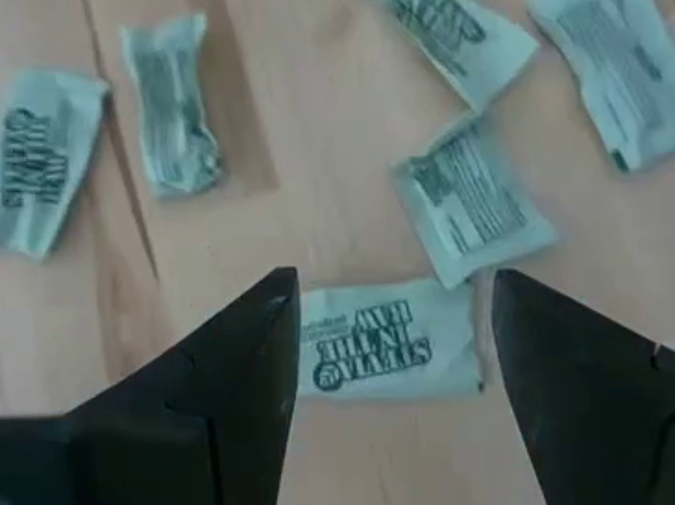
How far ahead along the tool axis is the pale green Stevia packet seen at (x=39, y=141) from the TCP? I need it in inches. 3.2 inches
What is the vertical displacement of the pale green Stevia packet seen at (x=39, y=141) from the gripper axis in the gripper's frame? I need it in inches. up: 0.3 inches
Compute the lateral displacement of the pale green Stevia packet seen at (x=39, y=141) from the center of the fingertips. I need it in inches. left: 4.1 inches
